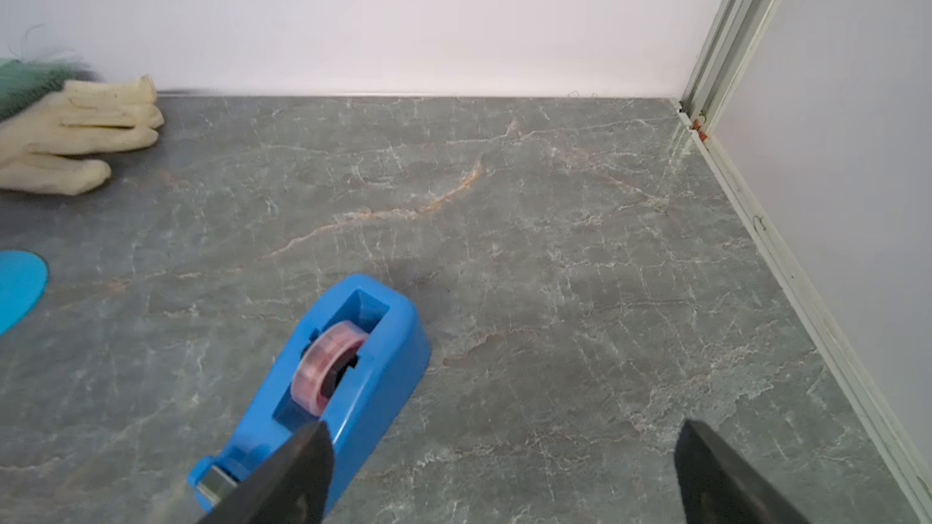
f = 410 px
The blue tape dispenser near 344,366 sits 5.1 in from the gripper's fingertips.
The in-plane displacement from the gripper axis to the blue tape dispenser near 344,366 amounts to 3.0 in to the left and 2.4 in down.
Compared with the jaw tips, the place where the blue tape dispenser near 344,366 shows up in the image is higher.
